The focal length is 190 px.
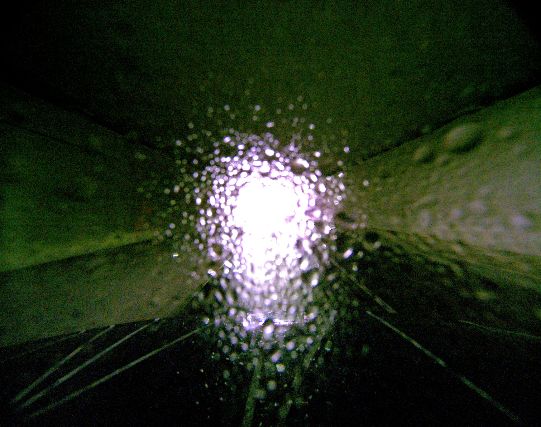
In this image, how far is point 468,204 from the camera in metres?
7.27

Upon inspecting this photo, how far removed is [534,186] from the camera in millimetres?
5445

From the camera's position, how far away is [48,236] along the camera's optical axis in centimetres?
550

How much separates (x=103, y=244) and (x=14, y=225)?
105 inches

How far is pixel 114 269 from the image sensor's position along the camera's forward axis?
5.38m

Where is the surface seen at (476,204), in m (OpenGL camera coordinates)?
(7.54, 0.41, -7.00)

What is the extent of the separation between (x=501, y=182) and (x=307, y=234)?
912 centimetres

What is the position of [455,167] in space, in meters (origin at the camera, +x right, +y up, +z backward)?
(7.54, 1.96, -7.77)

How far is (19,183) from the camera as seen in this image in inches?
191

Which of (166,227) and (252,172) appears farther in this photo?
(252,172)

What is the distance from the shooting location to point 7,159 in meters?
4.62

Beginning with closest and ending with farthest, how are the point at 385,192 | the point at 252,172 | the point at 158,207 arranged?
the point at 158,207, the point at 385,192, the point at 252,172

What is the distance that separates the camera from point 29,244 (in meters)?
5.06

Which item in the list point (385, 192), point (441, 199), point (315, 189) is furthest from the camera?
point (315, 189)

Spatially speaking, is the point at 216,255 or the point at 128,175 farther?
the point at 128,175

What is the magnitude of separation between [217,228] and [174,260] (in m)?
12.2

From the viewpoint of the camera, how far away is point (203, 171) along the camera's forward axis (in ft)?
61.9

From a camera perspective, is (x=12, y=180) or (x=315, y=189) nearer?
(x=12, y=180)

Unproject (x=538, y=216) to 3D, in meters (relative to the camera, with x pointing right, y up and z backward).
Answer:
(7.53, -0.03, -5.36)

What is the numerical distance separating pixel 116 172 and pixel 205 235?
6051 mm

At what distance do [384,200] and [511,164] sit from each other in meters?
6.84

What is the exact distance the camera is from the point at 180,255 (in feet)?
23.4

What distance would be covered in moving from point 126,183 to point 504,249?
1441 centimetres
